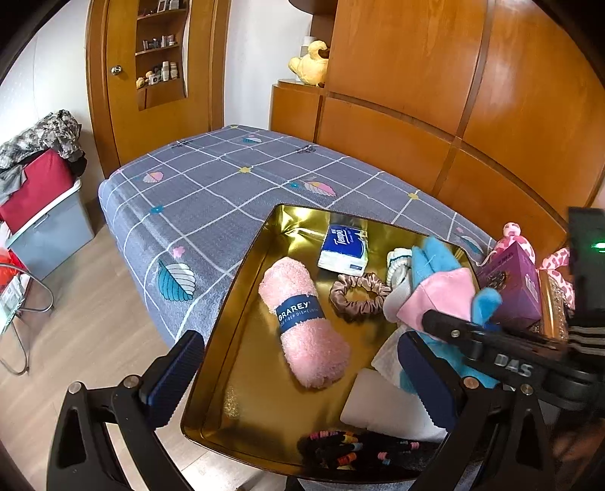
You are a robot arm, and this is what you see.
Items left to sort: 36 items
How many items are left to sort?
There are 36 items left to sort.
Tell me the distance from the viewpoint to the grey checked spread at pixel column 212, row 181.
Roughly 424 millimetres.
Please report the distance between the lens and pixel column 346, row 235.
Roughly 280 millimetres.
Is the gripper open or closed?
It is open.
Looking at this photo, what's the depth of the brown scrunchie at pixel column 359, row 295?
About 263 millimetres.
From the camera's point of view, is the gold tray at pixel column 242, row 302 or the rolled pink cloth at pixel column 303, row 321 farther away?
The gold tray sits farther back.
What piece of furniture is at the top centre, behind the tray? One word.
Bed
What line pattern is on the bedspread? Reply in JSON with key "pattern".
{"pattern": "grid"}
